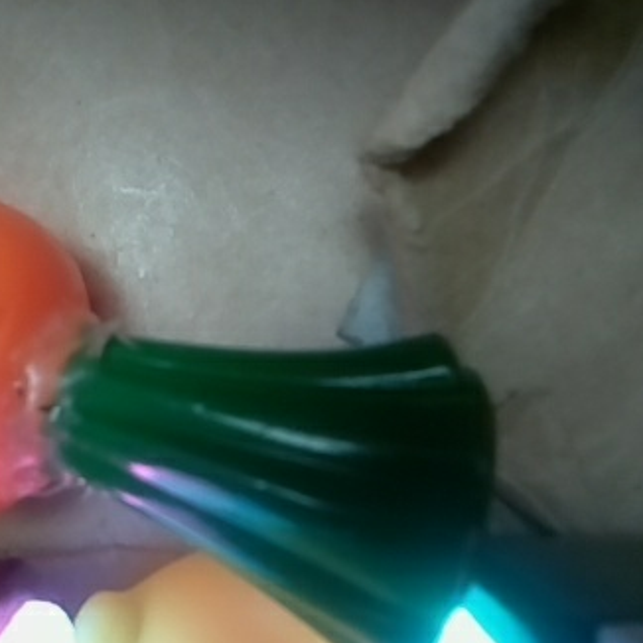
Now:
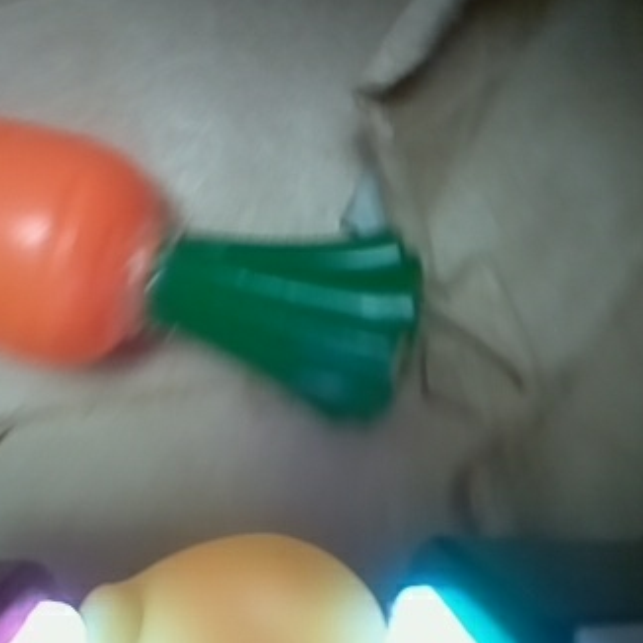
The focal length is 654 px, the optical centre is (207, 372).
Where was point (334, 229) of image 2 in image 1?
[329, 344]
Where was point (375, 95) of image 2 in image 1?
[395, 164]
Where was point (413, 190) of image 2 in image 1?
[441, 294]
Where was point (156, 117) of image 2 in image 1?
[87, 178]
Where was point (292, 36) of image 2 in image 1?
[276, 71]
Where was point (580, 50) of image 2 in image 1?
out of view
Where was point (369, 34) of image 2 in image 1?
[383, 71]
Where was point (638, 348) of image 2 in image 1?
out of view
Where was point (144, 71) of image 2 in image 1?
[73, 116]
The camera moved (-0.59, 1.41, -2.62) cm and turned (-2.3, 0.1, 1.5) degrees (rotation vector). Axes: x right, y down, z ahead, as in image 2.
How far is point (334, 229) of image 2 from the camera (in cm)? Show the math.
Match in image 1: (329, 344)
Lens distortion: small
With the camera's turn undone = (329, 344) rotated by (2.3, -0.1, -1.5) degrees = (327, 314)
Shift in y = 314 - 229 = 85 px
Pixels from centre = 314 - 372 = -58 px
Depth = (focal length · move down - pixels from centre · move ahead) / shift = (654 · 1.41 - (-58) · (-2.62)) / 85 = (922.14 - 151.96) / 85 = 770.18 / 85 = 9.1 cm
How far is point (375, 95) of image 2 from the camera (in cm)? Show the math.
Match in image 1: (395, 164)
Lens distortion: small
With the camera's turn undone = (395, 164) rotated by (2.3, -0.1, -1.5) degrees = (390, 130)
Shift in y = 130 - 95 = 35 px
Pixels from centre = 130 - 372 = -242 px
Depth = (focal length · move down - pixels from centre · move ahead) / shift = (654 · 1.41 - (-242) · (-2.62)) / 35 = (922.14 - 634.04) / 35 = 288.1 / 35 = 8.2 cm
